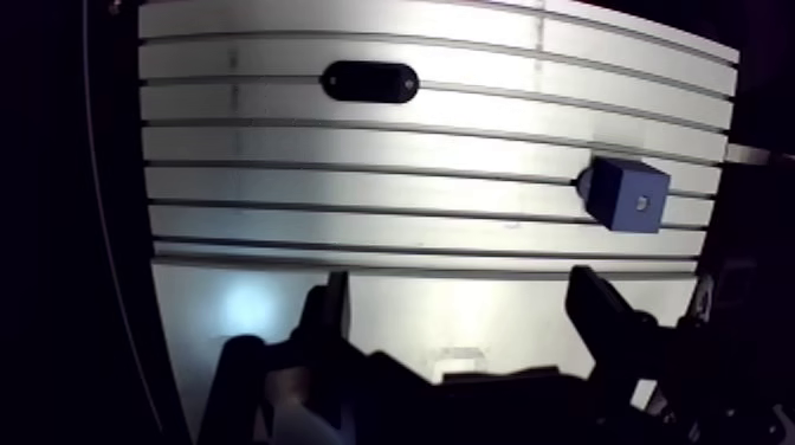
Give the true size of the black oblong holder located at column 370, row 82 along its longest axis. No need to be exact. -> I'd say 108 millimetres.
Along the viewing direction, how far away is the blue block located at column 627, row 195? No need to be exact. -> 465 millimetres.
